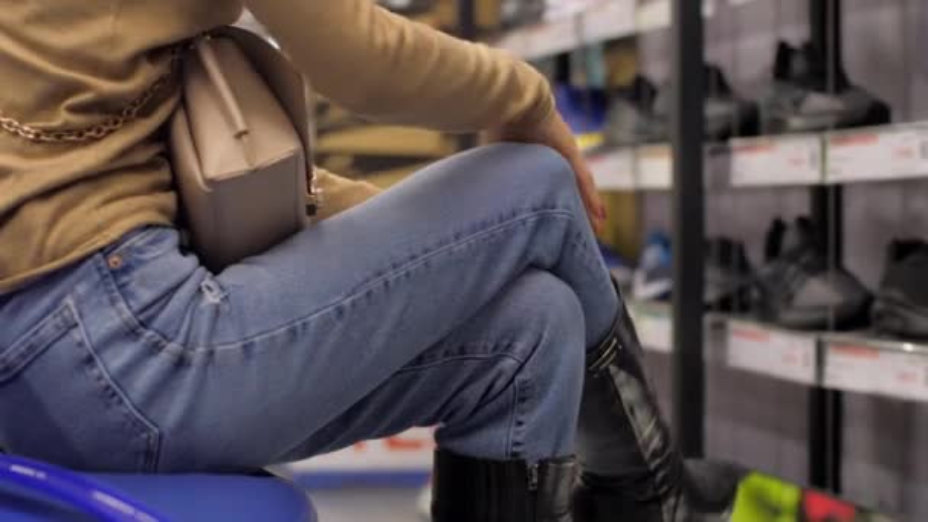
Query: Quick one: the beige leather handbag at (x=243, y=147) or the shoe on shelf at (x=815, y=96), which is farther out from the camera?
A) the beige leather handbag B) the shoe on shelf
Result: B
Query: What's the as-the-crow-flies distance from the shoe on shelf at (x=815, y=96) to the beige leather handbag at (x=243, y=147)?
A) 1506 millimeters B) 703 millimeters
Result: A
